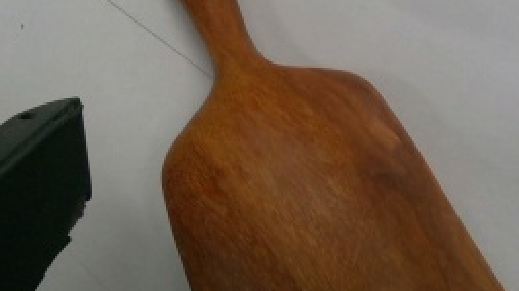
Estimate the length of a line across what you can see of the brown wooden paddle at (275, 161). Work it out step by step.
True size ≈ 8.0 cm
Endpoints: (173, 224), (381, 97)
Size in the image = sqrt((381 - 173)^2 + (224 - 97)^2) = 244 px
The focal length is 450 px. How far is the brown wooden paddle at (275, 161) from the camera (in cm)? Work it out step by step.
Distance from the camera = focal length * true size / size in the image = 450 * 8.0 / 244 = 14.8 cm
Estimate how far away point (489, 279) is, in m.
0.123
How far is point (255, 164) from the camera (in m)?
0.139
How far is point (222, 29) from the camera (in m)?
0.170
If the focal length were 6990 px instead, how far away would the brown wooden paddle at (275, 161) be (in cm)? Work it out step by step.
Distance from the camera = focal length * true size / size in the image = 6990 * 8.0 / 244 = 229.2 cm
